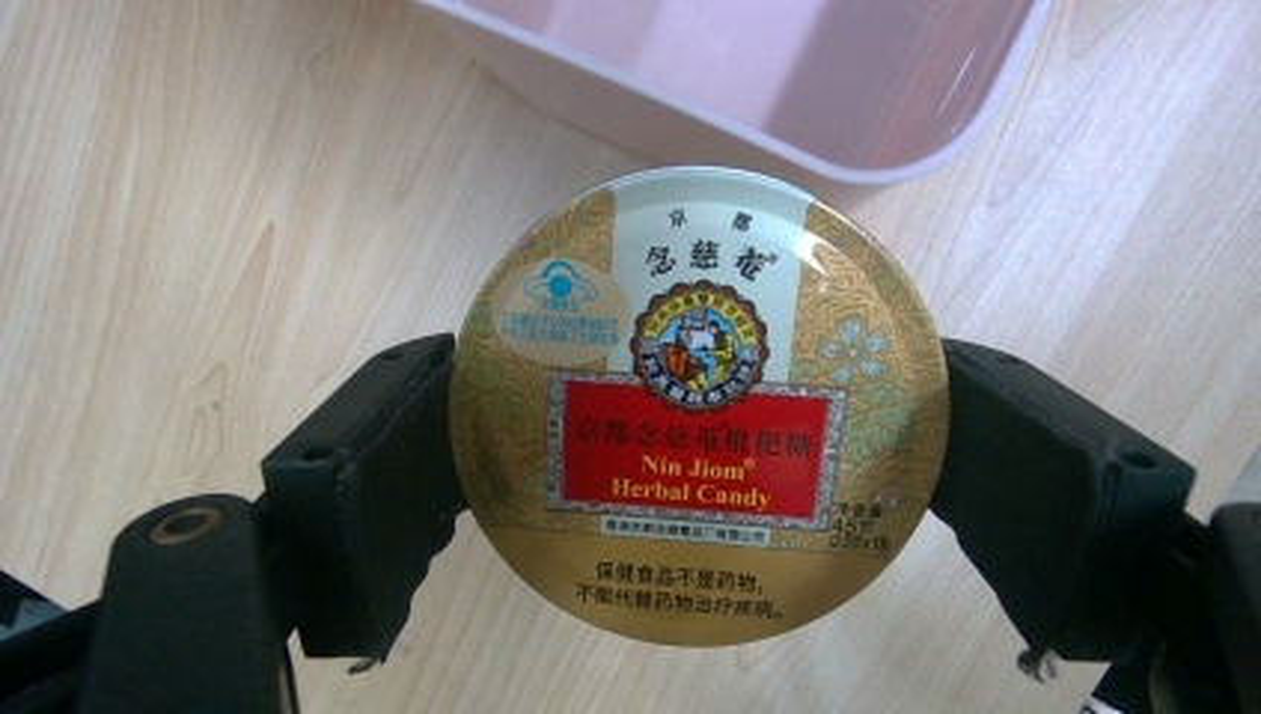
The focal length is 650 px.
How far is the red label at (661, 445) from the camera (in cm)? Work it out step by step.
Real size ≈ 3.5 cm
Opposite edges: (562, 439), (823, 456)
Size in the image = √((823 - 562)² + (456 - 439)²) = 262 px
Distance = focal length · real size / size in the image = 650 · 3.5 / 262 = 8.7 cm
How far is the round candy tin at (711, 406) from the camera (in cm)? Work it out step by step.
Real size ≈ 6.6 cm
Opposite edges: (453, 406), (947, 406)
Size in the image = 947 - 453 = 494 px
Distance = focal length · real size / size in the image = 650 · 6.6 / 494 = 8.7 cm
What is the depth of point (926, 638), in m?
0.264
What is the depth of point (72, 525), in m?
0.335
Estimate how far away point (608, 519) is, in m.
0.090
